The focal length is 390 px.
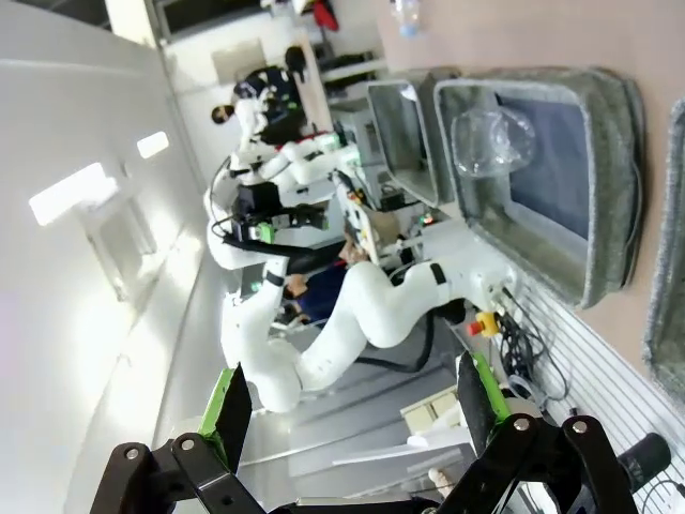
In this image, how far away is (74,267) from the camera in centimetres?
202.6

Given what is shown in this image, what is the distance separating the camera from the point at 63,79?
223.2cm

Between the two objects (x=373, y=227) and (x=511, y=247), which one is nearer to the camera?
(x=511, y=247)

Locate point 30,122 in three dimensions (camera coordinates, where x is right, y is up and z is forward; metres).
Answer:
(-1.982, 0.928, 1.794)

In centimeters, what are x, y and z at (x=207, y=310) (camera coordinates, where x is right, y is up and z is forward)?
(-145.5, -45.3, 406.2)

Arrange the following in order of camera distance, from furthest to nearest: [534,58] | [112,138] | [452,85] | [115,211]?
[112,138]
[115,211]
[452,85]
[534,58]

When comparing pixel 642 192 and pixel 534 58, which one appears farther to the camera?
pixel 534 58

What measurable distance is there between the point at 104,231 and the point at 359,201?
1.844 metres

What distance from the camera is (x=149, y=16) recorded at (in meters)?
4.423

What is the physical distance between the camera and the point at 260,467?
3.402m

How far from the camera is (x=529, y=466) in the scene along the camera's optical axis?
0.278 ft

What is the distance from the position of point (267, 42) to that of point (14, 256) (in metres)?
4.780

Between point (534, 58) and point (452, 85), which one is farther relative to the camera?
point (452, 85)

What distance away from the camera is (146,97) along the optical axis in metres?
4.041

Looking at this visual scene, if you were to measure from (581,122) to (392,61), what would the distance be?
598 mm

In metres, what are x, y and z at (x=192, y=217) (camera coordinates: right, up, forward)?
(-1.868, 0.628, 4.637)

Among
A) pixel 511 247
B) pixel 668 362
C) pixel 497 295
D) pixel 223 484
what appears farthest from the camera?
pixel 497 295

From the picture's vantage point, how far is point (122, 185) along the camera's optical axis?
9.872ft

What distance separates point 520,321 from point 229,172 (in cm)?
75.7

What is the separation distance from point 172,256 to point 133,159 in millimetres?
1054

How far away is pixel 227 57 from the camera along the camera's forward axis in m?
5.045

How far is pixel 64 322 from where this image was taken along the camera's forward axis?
179.8cm

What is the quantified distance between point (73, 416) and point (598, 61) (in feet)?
7.633
